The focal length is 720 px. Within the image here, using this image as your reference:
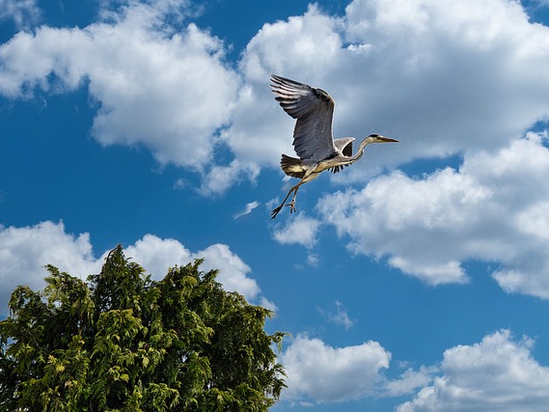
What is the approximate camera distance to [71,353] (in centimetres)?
1694

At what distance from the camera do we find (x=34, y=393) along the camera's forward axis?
54.7 feet

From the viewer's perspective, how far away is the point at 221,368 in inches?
770

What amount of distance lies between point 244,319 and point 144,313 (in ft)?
8.77

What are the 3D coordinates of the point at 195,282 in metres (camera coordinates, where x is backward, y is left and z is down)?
(-18.94, 2.08, 2.00)

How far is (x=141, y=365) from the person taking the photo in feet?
58.0

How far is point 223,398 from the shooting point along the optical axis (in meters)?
17.6

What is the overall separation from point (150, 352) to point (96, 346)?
1.28 meters

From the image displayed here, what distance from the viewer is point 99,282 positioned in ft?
63.0

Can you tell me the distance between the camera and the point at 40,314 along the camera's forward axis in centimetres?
1850

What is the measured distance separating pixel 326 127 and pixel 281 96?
0.79 m

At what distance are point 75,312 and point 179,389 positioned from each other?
10.6ft

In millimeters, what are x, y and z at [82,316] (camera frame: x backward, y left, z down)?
(-18347, 4879, 2819)

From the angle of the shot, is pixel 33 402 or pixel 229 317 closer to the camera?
pixel 33 402

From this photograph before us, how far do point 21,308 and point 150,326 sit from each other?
3.30m

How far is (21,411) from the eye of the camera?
16.7 meters

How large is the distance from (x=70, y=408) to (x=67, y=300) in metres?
2.87

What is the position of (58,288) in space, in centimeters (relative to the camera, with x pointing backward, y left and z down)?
(-1827, 547, 207)

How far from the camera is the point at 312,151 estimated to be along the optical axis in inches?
412
